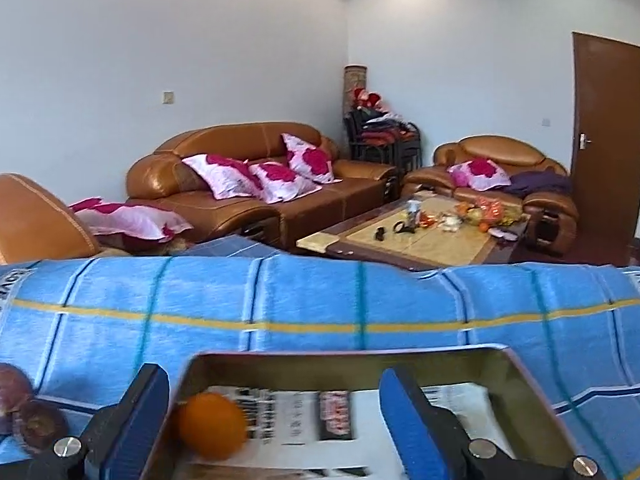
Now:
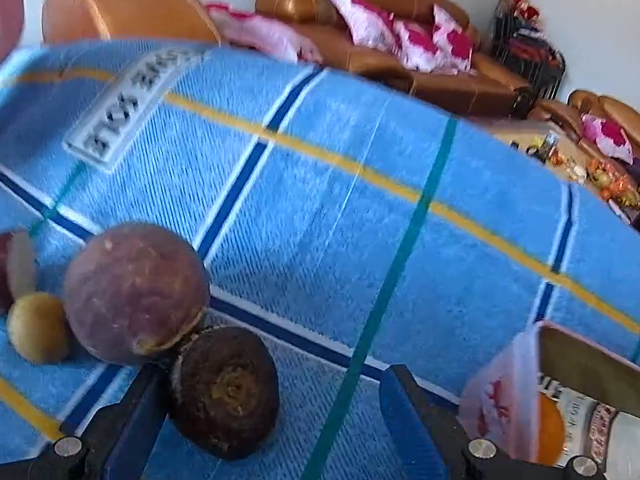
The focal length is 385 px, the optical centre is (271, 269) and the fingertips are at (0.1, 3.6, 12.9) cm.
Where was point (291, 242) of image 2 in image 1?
[82, 363]
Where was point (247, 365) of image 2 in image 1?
[44, 413]
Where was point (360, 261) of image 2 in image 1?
[117, 362]
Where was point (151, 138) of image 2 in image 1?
[9, 327]
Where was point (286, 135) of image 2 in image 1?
[71, 307]
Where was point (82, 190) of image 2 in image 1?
out of view
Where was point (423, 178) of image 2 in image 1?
[146, 304]
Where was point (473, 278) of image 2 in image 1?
[188, 350]
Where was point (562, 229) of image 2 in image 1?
[251, 294]
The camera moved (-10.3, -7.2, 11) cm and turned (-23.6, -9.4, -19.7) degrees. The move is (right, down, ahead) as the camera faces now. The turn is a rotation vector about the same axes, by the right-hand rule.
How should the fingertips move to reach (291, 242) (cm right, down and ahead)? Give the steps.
Same point in image 1: (82, 363)
Lens distortion: too large to triangulate
Estimated depth ≈ 16.4 cm
Right of the camera = (x − centre x) × depth / focal length = (291 − 271) × 16.4 / 385 = 0.9 cm
Down from the camera = (y − centre y) × depth / focal length = (242 − 269) × 16.4 / 385 = -1.2 cm
From the fingertips = (right, down, depth) − fingertips = (0.9, -1.2, 16.4) − (0.1, 3.6, 12.9) = (0.8, -4.8, 3.5) cm
Is that point where the fingertips would close? no
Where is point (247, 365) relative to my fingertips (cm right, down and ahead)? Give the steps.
Same point in image 1: (44, 413)
Lens distortion: too large to triangulate
Estimated depth ≈ 11.4 cm
Right of the camera = (x − centre x) × depth / focal length = (247 − 271) × 11.4 / 385 = -0.7 cm
Down from the camera = (y − centre y) × depth / focal length = (365 − 269) × 11.4 / 385 = 2.8 cm
From the fingertips = (right, down, depth) − fingertips = (-0.7, 2.8, 11.4) − (0.1, 3.6, 12.9) = (-0.8, -0.8, -1.5) cm
Is that point where the fingertips would close? maybe
